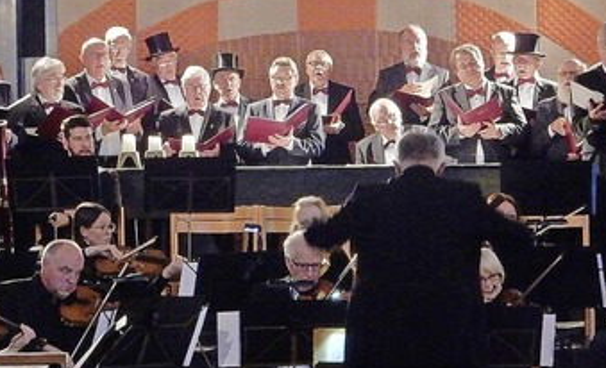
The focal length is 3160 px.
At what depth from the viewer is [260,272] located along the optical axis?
1338 centimetres

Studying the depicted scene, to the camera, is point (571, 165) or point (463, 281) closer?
point (463, 281)

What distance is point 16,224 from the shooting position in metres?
16.7

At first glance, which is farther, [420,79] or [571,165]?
[420,79]

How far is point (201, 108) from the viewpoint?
1775 centimetres

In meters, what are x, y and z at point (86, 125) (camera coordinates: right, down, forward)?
(-1.09, -0.29, 15.90)

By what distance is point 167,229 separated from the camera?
17.1 m

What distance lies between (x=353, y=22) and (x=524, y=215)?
19.3ft

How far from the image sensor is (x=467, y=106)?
688 inches

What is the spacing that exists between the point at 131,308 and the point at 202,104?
6164mm

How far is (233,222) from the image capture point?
1664cm

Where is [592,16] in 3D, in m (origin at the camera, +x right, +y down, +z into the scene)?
(1.89, -1.09, 20.67)

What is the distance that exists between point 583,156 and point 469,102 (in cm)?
88

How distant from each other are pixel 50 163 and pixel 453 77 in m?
5.38

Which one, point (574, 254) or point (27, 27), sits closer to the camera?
point (574, 254)

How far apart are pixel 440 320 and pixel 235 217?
6.22 meters

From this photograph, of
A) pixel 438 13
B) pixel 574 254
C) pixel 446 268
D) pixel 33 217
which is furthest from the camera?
pixel 438 13

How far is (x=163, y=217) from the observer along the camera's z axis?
16.4 m

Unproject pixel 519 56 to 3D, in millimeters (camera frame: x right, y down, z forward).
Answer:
(1225, -724, 17895)

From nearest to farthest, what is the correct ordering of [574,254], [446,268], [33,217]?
[446,268] → [574,254] → [33,217]

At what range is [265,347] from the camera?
475 inches

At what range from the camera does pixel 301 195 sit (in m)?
16.7

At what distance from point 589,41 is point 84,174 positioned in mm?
6175
